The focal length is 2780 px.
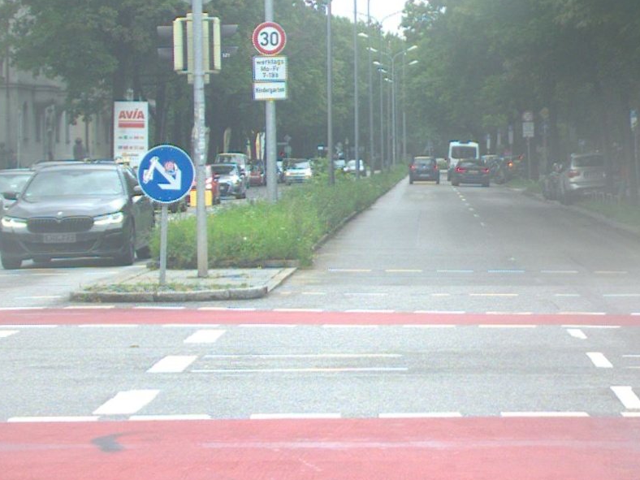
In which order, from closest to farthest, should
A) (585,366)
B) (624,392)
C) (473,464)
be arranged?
1. (473,464)
2. (624,392)
3. (585,366)

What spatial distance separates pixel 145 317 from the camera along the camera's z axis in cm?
2569

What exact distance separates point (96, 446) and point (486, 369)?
5.31 m

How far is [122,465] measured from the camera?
13737mm

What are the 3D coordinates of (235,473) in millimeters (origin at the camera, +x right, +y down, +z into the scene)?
(-402, 1108, 13351)

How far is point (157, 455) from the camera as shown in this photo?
14135 mm

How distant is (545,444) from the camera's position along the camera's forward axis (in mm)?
14484

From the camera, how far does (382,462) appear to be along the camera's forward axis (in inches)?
539

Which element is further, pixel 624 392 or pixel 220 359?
pixel 220 359

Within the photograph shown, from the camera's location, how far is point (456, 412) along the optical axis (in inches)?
642

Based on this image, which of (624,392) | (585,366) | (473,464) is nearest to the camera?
(473,464)

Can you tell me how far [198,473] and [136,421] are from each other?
267 centimetres

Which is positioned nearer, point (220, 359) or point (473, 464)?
point (473, 464)

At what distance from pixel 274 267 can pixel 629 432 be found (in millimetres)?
20581

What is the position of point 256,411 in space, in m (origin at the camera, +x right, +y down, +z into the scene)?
(-0.37, 1.00, 16.40)

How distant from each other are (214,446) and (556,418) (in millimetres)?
2374

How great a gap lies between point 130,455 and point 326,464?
1090mm

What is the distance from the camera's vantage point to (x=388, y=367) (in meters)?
19.7

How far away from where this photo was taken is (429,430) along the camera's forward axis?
15300 mm

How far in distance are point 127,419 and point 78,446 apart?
1.45 metres

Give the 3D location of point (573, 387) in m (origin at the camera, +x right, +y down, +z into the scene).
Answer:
(1.63, 0.95, 17.90)

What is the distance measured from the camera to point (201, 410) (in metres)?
16.4
